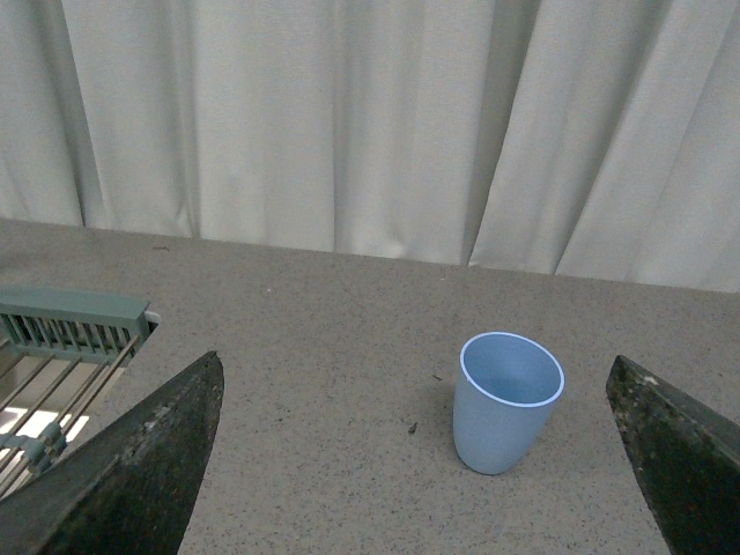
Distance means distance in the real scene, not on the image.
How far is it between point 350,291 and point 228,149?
0.254m

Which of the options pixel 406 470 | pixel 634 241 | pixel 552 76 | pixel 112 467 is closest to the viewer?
pixel 112 467

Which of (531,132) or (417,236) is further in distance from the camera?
(417,236)

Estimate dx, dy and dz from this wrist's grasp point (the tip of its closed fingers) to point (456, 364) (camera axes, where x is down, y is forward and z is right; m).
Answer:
(0.066, 0.399, 0.085)

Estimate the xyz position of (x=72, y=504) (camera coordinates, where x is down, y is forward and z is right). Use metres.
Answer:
(0.029, 0.059, -0.038)

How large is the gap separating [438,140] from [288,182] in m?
0.211

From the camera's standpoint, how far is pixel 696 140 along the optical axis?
559mm

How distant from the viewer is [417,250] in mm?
680

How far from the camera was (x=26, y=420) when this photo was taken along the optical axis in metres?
0.441

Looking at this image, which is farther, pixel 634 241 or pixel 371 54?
pixel 634 241

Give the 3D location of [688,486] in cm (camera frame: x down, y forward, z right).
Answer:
(3.4, 7.8, 5.4)

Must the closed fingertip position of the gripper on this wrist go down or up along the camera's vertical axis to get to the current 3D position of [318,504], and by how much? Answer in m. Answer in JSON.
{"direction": "down", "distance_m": 0.150}

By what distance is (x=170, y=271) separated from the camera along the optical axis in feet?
2.033

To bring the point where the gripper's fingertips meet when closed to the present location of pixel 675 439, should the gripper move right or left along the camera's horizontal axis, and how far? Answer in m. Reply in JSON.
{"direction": "right", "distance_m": 0.044}

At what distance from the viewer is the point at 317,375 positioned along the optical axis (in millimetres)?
474

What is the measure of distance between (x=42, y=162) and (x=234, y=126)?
0.289 meters

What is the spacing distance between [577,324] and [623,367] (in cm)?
52.6

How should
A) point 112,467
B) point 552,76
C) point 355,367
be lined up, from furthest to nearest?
point 552,76 > point 355,367 > point 112,467

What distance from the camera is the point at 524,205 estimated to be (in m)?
0.623

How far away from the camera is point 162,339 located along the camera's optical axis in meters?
0.510

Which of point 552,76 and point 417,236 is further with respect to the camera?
point 417,236

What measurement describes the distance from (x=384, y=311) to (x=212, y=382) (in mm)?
483

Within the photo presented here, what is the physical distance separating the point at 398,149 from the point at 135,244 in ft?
1.324

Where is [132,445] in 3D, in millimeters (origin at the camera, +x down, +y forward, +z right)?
(25, 69, -36)

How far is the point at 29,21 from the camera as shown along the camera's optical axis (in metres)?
0.555

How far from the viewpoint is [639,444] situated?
88 millimetres

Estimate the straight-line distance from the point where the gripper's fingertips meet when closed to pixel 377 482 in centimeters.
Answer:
31.0
